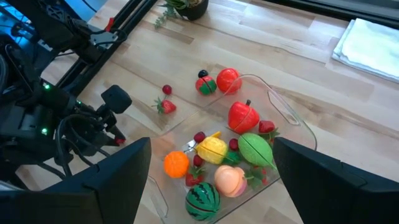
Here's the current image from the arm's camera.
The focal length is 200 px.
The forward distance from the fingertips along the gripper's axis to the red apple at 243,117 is 25.6 cm.
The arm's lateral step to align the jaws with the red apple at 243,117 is 7.3 cm right.
